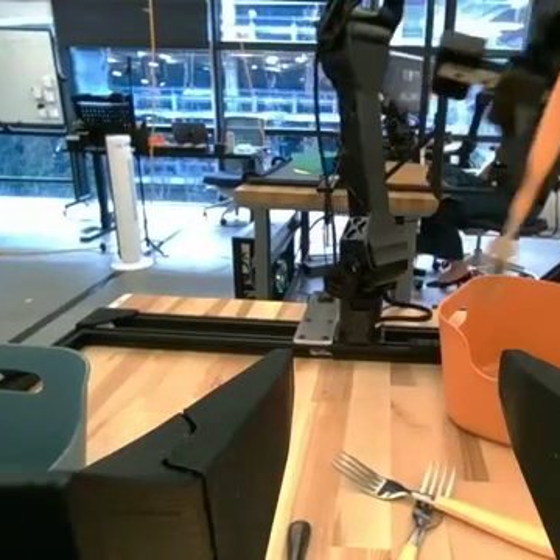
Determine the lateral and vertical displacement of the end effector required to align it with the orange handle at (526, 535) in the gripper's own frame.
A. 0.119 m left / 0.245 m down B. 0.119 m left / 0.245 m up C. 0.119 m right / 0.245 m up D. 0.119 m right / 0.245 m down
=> D
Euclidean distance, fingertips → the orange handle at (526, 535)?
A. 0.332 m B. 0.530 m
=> A
